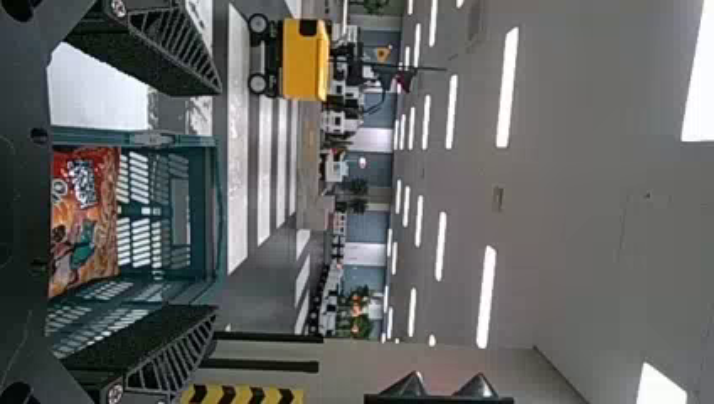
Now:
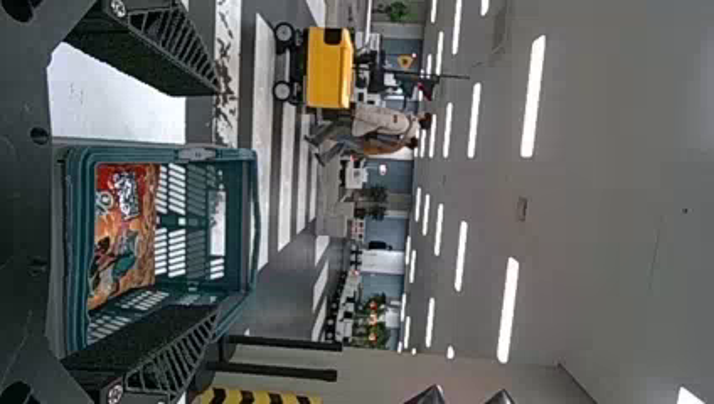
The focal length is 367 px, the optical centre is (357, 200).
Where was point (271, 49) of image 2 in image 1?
[246, 41]
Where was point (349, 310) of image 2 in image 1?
[332, 303]
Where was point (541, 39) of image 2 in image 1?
[514, 31]
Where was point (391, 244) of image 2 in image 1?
[373, 237]
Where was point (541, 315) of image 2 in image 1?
[517, 301]
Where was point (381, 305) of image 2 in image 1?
[364, 297]
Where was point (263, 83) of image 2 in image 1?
[238, 76]
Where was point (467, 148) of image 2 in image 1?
[445, 140]
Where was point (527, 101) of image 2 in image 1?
[502, 93]
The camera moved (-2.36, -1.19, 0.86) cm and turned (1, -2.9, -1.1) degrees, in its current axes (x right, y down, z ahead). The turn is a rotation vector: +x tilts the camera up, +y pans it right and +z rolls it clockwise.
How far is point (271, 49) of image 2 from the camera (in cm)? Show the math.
Same point in image 1: (246, 41)
Lens distortion: small
With the camera's turn undone = (246, 41) rotated by (-1, 2.9, 1.1) degrees = (270, 49)
Parallax in x = 270 − 271 = -1 px, too small to triangulate
Depth by eye ≈ 338.5 cm
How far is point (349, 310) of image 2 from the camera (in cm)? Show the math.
Same point in image 1: (332, 303)
Lens distortion: small
With the camera's turn undone = (332, 303) rotated by (-1, 2.9, 1.1) degrees = (348, 309)
Parallax in x = 348 − 349 = -1 px, too small to triangulate
Depth by eye ≈ 994.1 cm
